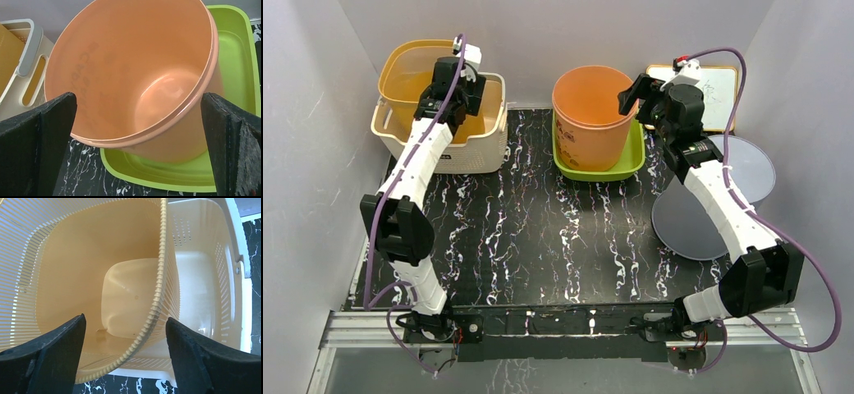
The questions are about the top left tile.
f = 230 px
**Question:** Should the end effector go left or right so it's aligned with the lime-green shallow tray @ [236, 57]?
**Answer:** right

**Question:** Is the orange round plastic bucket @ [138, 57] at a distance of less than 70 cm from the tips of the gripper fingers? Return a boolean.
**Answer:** true

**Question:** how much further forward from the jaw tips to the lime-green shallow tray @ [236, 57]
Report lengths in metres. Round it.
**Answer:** 0.25 m

